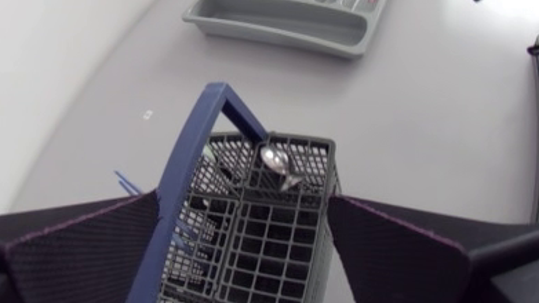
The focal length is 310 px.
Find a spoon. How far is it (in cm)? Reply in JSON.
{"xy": [277, 161], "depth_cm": 24.8}
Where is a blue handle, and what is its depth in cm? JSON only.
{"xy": [219, 101], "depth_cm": 21.6}
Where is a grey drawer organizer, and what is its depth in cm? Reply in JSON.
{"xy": [313, 13], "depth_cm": 50.3}
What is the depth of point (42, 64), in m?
0.595
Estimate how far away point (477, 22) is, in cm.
40.7
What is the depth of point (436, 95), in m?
0.373
